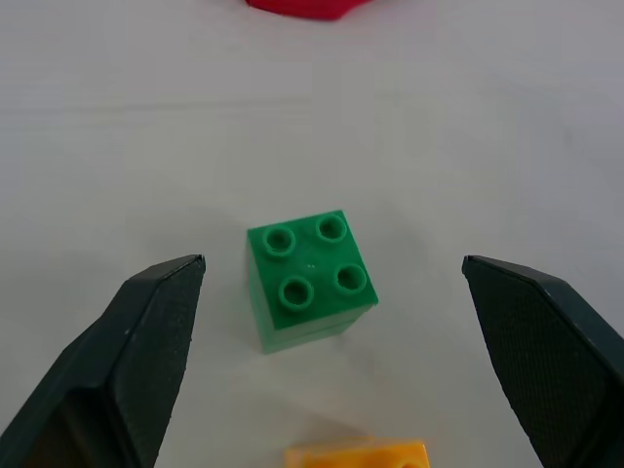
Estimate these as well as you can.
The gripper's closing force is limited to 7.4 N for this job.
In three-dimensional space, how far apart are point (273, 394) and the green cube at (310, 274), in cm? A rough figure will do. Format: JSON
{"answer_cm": 4}

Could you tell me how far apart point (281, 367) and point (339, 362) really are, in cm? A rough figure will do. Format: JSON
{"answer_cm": 2}

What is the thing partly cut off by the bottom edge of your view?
It is an orange-yellow toy block with studs on top.

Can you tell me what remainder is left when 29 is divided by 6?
The remainder is 5.

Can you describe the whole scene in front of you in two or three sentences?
A green toy brick with four round studs sits on a pale, whitish surface, between the two dark fingers of my gripper. Part of an orange-yellow studded block shows at the bottom edge, and part of a smooth red object shows at the top.

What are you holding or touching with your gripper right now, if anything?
My gripper isn't holding or touching anything.

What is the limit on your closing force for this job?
The closing force is limited to 7.4 N.

